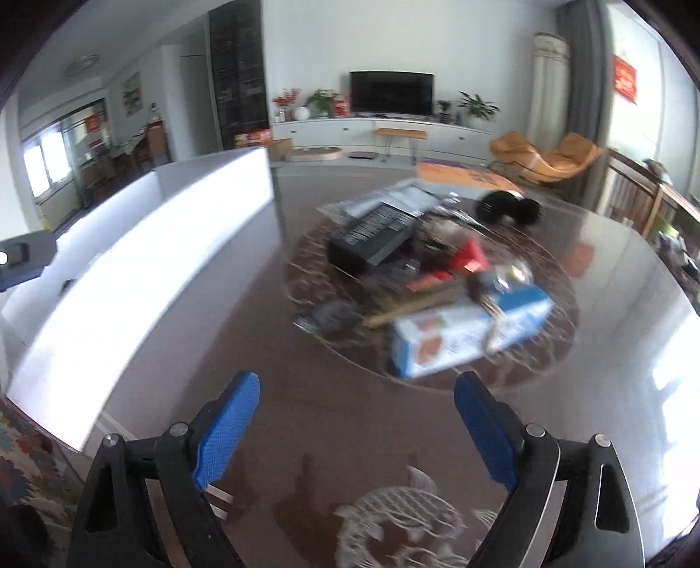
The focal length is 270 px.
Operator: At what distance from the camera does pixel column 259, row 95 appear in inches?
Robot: 92.3 inches, roughly.
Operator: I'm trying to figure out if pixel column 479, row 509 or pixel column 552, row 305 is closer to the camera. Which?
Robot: Going with pixel column 479, row 509.
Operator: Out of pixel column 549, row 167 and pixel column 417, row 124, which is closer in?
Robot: Pretty sure it's pixel column 549, row 167.
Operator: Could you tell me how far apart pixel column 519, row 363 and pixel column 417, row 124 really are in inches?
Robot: Around 110.7 inches, point to point.
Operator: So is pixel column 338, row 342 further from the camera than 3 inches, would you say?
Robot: Yes.
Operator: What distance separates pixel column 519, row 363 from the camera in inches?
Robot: Maybe 6.6 inches.
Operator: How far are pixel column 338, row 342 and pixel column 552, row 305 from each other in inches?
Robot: That's roughly 8.0 inches.
